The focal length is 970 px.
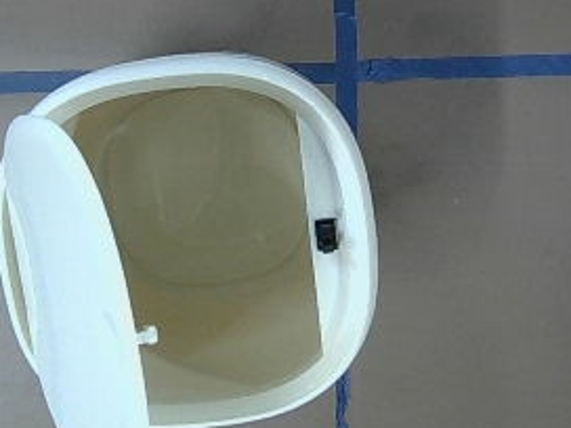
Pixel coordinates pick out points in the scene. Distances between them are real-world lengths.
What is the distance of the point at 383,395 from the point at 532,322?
82 mm

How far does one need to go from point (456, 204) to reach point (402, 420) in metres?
0.11

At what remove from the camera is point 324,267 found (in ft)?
1.10

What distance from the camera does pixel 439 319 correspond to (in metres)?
0.48

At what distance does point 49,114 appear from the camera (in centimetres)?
32.1

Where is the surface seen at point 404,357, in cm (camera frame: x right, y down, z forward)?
(5.9, 7.2, 48.4)

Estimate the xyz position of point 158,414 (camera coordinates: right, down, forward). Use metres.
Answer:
(-0.045, 0.071, 0.343)

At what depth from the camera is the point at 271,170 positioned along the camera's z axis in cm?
45.9

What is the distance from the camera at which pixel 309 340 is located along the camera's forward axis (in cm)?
38.8

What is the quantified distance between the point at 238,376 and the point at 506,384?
0.540 feet

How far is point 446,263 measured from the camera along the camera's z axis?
47.4 cm

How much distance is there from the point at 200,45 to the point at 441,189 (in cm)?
13.3

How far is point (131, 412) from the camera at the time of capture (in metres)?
0.25

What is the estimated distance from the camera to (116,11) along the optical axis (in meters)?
0.45

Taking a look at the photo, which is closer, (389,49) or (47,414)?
(389,49)

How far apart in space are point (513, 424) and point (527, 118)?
15.5 cm

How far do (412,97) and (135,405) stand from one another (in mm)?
251

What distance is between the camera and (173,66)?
318 mm

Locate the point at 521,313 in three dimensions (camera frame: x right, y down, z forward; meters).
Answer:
(0.116, 0.049, 0.480)

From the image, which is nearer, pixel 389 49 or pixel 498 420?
pixel 389 49
